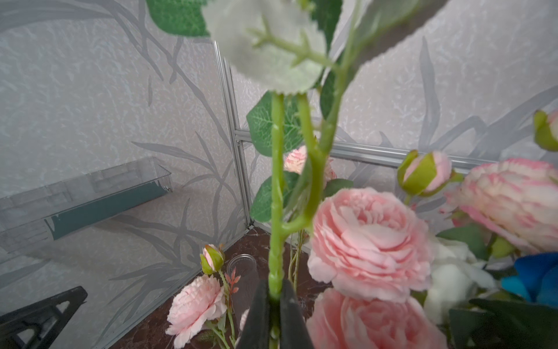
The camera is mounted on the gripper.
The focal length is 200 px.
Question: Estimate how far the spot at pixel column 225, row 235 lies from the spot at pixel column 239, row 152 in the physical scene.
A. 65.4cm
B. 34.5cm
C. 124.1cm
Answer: B

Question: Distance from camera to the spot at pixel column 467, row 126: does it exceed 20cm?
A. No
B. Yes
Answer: B

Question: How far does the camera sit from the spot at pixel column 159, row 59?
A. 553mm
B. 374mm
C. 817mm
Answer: A

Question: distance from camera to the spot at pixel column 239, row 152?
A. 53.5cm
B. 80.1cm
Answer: B

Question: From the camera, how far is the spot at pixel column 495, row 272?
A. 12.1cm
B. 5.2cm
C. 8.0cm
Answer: A

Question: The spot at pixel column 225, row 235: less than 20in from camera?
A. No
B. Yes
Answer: A

